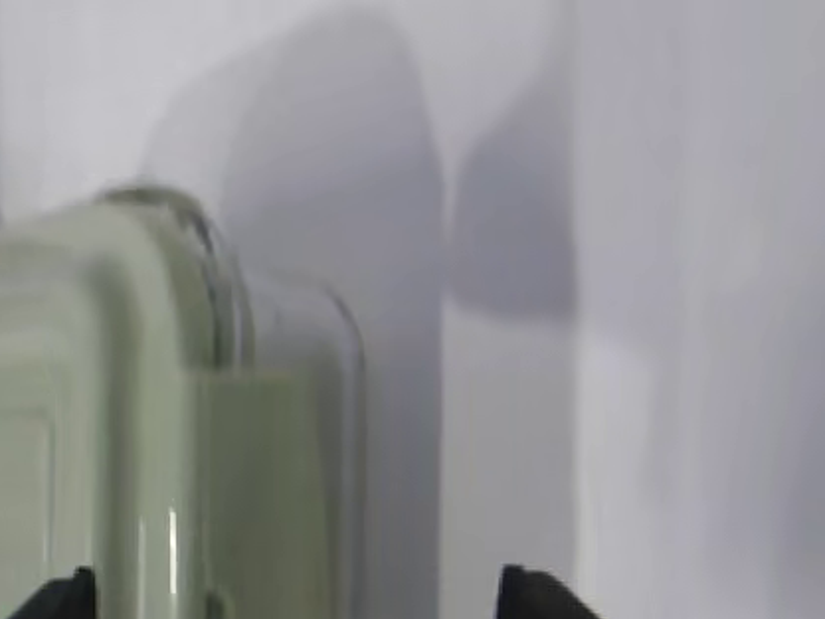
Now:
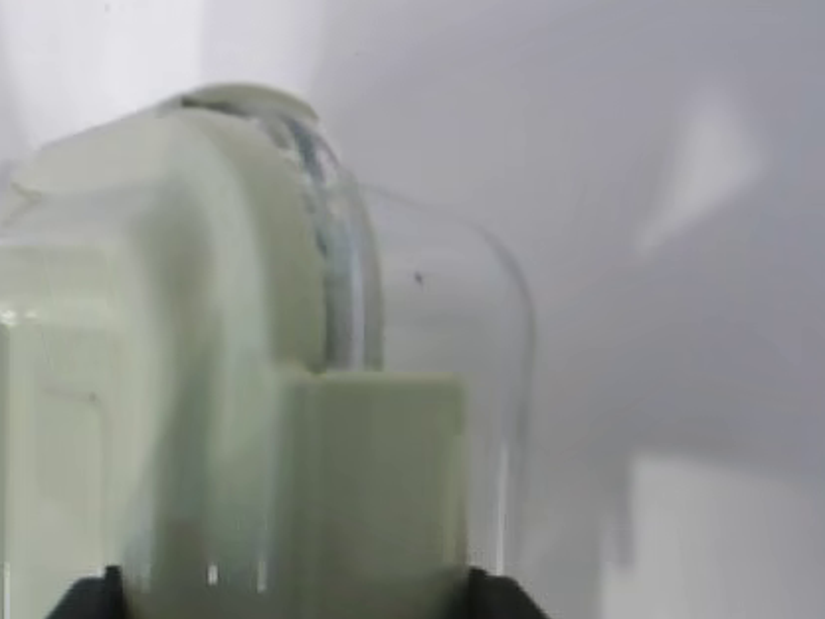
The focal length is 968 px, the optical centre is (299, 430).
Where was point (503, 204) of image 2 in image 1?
[358, 280]
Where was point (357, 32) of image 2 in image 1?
[269, 130]
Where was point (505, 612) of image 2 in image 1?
on the gripper
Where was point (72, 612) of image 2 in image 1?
on the gripper
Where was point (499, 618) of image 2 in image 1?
on the gripper
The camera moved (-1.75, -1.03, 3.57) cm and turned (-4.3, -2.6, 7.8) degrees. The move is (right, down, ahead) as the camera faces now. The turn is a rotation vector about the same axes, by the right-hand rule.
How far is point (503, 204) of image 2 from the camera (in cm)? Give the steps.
Match in image 1: (358, 280)
Lens distortion: small
Corrected for the turn = (358, 280) rotated by (4.3, 2.6, -7.8) degrees = (377, 194)
Parallax in x = 377 - 503 = -126 px
Pixels from centre = 377 - 299 = 78 px
Depth = (focal length × move right - pixels from centre × move ahead) / parallax = (968 × (-1.75) - 78 × 3.57) / (-126) = (-1694 - 278.46) / (-126) = -1972.46 / (-126) = 15.7 cm
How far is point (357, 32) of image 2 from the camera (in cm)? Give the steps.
Match in image 1: (269, 130)
Lens distortion: small
Corrected for the turn = (269, 130) rotated by (4.3, 2.6, -7.8) degrees = (266, 53)
Parallax in x = 266 - 357 = -91 px
Pixels from centre = 266 - 299 = -33 px
Depth = (focal length × move right - pixels from centre × move ahead) / parallax = (968 × (-1.75) - (-33) × 3.57) / (-91) = (-1694 - (-117.81)) / (-91) = -1576.19 / (-91) = 17.3 cm
